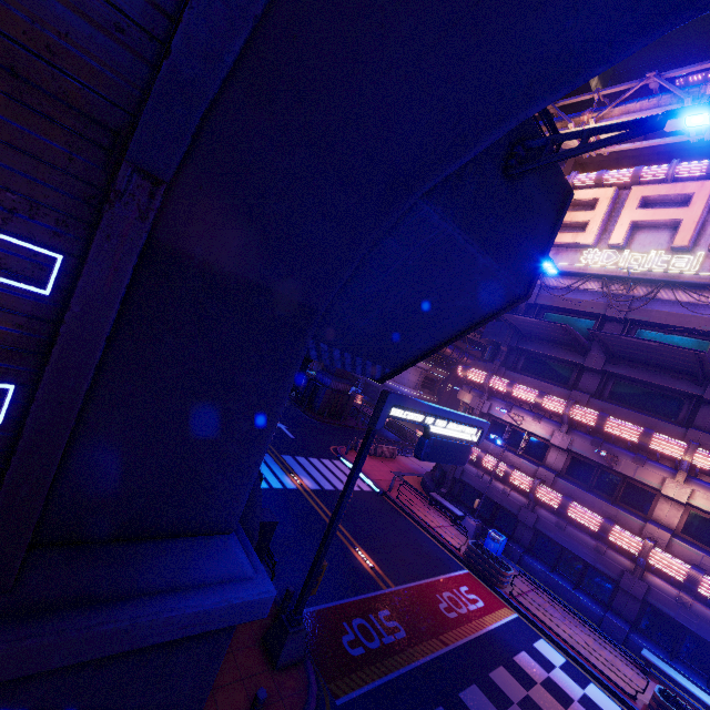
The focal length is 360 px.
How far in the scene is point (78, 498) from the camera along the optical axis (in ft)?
14.0

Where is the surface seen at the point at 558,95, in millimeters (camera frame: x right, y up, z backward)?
(2003, 2548, -3492)

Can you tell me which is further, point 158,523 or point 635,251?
point 635,251

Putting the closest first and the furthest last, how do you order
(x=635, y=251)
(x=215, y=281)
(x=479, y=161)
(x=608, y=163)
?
1. (x=215, y=281)
2. (x=479, y=161)
3. (x=635, y=251)
4. (x=608, y=163)

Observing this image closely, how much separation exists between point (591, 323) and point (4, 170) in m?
24.6

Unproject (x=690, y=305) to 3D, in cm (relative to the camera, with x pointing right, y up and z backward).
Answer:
(1634, 240, -1728)

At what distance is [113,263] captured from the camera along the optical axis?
11.8 feet

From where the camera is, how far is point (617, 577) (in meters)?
16.6

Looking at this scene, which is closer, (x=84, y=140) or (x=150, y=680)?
(x=84, y=140)

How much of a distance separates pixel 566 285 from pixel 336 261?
2121 cm

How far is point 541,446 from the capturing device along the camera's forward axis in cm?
2102

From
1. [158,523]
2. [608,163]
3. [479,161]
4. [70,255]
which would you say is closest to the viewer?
[70,255]

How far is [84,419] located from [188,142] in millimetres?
3223

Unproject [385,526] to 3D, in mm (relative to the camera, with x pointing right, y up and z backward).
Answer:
(1580, -8879, -18391)

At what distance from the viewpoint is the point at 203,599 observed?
196 inches

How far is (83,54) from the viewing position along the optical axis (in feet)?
9.37

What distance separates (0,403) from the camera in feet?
11.7

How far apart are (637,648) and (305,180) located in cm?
2272

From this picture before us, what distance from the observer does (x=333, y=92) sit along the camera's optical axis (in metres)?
3.47

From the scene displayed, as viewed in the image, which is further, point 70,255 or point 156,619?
point 156,619

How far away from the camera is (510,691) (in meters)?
11.1

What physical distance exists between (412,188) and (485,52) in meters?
1.52

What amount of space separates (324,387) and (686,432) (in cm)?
2614
